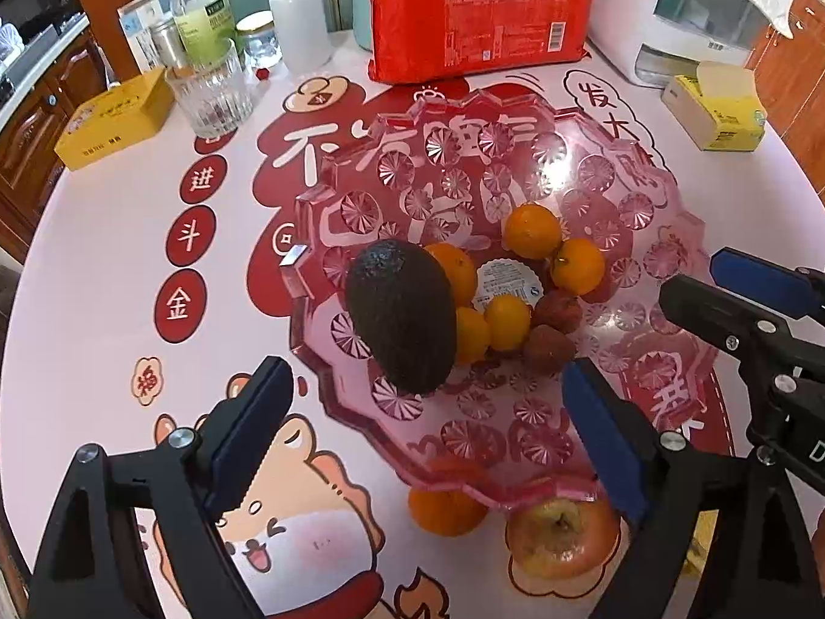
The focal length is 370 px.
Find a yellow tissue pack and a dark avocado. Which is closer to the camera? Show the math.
Yellow tissue pack: at (716, 108), depth ≈ 32.0 cm
Dark avocado: at (400, 314), depth ≈ 17.6 cm
Comparison: 17.6 < 32.0
Answer: dark avocado
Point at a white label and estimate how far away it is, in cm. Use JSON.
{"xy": [507, 283], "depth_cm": 26.3}
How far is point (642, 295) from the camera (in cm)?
23.1
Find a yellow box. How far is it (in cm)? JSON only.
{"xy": [116, 120], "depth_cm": 31.9}
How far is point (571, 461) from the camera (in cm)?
15.6
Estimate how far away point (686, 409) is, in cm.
15.4
